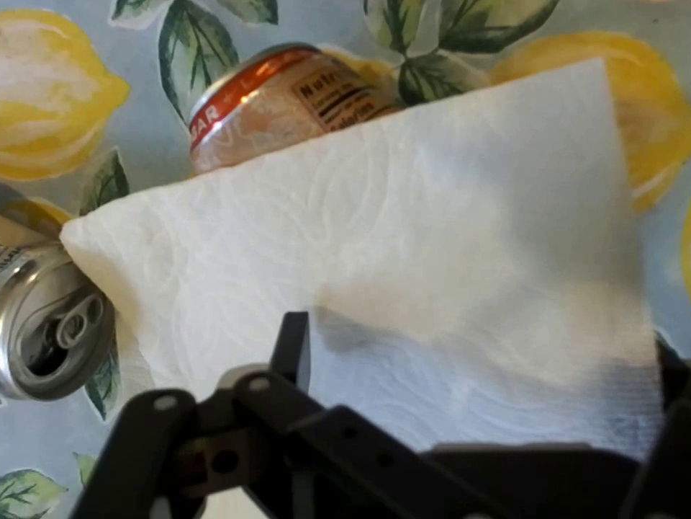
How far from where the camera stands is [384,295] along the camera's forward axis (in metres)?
0.150

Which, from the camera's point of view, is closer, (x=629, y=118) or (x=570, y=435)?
(x=570, y=435)

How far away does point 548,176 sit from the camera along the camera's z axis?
122 mm

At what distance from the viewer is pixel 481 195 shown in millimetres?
130

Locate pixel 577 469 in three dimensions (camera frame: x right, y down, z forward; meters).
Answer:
(0.040, 0.036, 0.089)

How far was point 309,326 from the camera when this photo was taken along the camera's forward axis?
5.77 inches

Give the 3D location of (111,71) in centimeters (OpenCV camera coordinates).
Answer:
(-9.4, -7.5, 21.4)

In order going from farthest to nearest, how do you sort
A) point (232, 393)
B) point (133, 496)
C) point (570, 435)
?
1. point (570, 435)
2. point (232, 393)
3. point (133, 496)

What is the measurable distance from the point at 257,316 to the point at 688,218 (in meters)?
0.152

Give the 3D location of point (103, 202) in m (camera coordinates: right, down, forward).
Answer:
(-0.100, -0.024, 0.220)

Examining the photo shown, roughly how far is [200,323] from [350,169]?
3.23 inches

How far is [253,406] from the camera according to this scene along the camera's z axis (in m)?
0.107

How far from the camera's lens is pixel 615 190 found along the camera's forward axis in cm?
11.6

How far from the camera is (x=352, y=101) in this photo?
15.1 centimetres

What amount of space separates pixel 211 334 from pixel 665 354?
13.8cm

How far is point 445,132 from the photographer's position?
130mm

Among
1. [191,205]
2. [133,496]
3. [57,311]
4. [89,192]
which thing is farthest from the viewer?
[89,192]

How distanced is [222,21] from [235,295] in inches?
4.26

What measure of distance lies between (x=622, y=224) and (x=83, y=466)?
235 mm

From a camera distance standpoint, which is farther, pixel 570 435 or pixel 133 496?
pixel 570 435

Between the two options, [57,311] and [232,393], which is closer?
[232,393]

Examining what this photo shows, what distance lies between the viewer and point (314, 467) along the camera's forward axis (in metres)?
0.090

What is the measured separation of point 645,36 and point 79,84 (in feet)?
0.701
